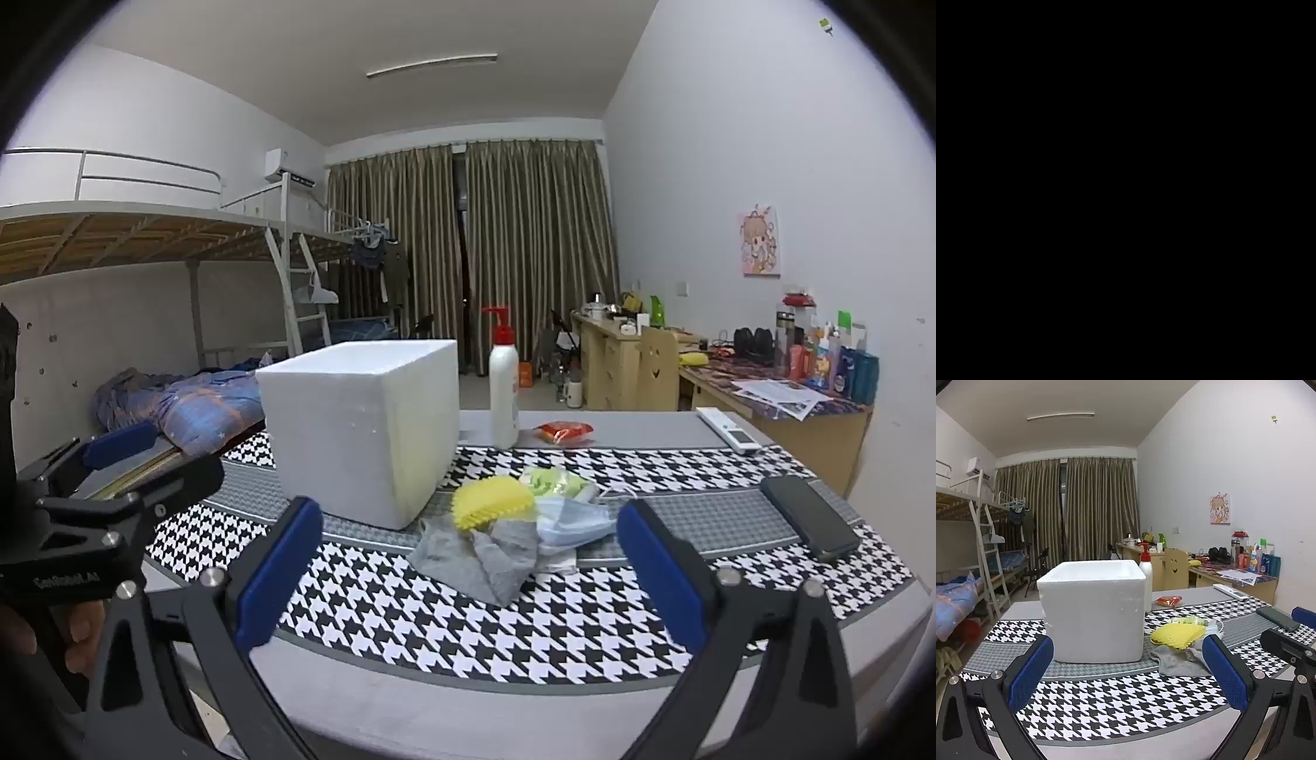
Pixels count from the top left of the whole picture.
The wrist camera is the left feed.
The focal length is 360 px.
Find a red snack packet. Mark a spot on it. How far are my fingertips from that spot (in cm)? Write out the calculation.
Where the fingertips would meet: pixel (471, 497), depth ≈ 12.9 cm
Red snack packet: pixel (565, 432), depth ≈ 50.3 cm
Ahead = object depth - fingertip depth = 50.3 - 12.9 = 37.4 cm
Right of the fingertips ≈ 13.7 cm
Down from the fingertips ≈ 1.3 cm
Total distance = √(ahead² + right² + down²) = √(37.4² + 13.7² + 1.3²) = 39.9 cm
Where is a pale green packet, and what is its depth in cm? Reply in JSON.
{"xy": [552, 483], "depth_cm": 35.9}
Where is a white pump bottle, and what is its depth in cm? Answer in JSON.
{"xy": [504, 390], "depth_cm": 48.5}
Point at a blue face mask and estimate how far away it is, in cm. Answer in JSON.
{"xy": [577, 521], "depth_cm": 28.2}
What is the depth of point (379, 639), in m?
0.207
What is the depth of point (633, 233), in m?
2.842
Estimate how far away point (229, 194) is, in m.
2.232
